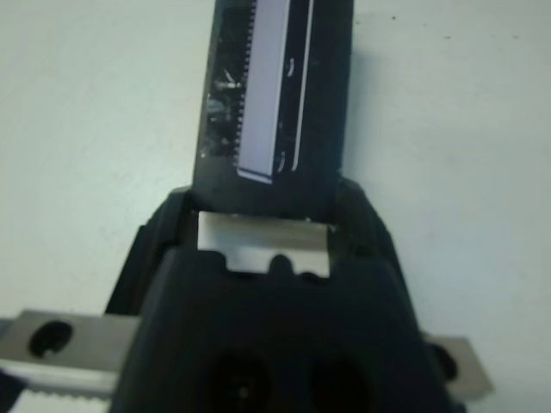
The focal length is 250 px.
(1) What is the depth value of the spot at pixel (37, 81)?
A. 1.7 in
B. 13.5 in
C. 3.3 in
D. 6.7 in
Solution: D.
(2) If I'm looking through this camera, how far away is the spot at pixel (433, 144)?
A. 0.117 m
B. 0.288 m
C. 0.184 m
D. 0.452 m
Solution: A.
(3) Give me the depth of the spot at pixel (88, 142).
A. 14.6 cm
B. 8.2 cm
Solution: A.
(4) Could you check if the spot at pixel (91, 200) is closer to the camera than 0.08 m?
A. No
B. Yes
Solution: A.
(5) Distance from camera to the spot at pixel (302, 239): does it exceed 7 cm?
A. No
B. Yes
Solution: B.
